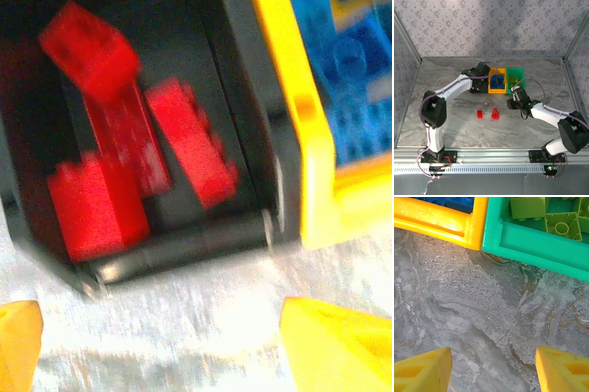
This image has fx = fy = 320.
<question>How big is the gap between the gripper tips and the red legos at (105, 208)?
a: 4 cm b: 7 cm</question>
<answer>b</answer>
